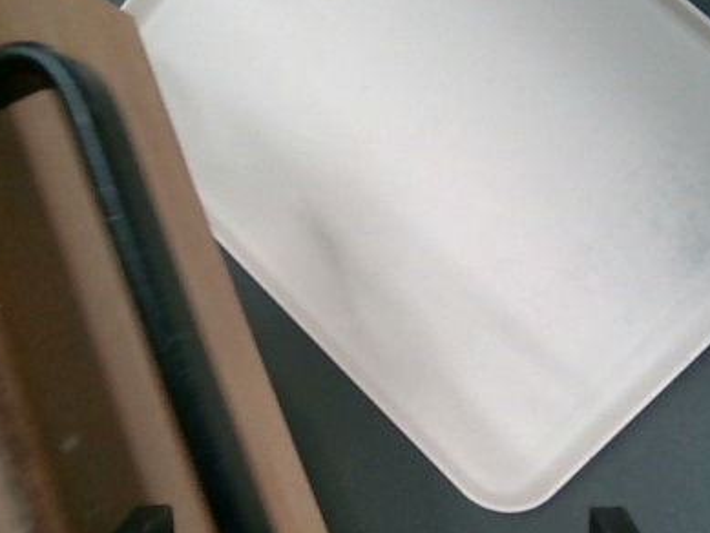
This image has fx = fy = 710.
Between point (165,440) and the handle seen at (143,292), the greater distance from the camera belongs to point (165,440).
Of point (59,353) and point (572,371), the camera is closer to point (59,353).
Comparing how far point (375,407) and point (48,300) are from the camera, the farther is point (375,407).
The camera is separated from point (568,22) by 36.7 centimetres.
